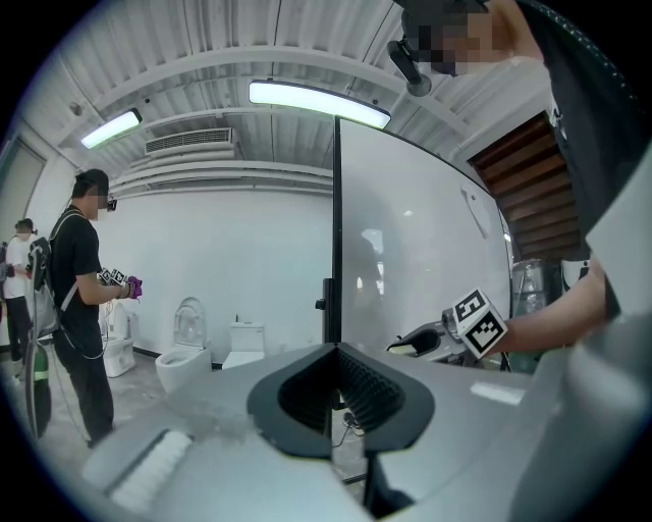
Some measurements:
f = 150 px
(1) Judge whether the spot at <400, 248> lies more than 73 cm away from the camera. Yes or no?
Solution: No.
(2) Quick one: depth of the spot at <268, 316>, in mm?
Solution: ~1862 mm.
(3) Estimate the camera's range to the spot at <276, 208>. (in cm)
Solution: ~208.4 cm.
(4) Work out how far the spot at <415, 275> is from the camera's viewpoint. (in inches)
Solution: ~16.1 in.
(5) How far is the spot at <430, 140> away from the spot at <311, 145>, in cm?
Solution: ~151.2 cm.
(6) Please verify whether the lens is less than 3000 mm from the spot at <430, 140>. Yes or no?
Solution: Yes.
